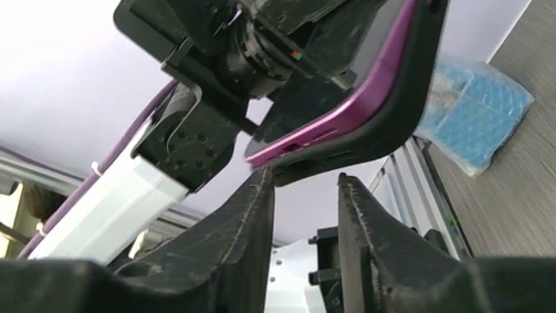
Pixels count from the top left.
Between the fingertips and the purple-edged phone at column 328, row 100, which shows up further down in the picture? the fingertips
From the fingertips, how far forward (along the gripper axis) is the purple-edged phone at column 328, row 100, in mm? 8 mm
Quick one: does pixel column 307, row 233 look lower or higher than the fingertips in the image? lower
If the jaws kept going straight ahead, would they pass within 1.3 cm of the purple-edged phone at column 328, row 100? no
